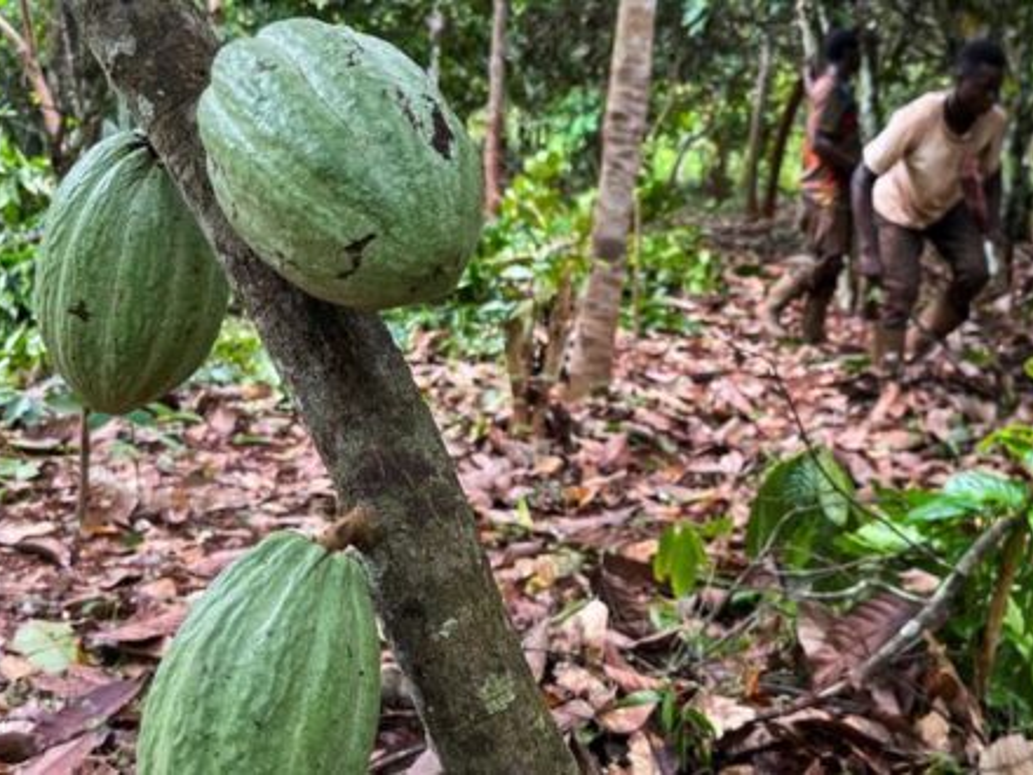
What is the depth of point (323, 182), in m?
0.731
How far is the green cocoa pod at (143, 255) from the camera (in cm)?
87.9
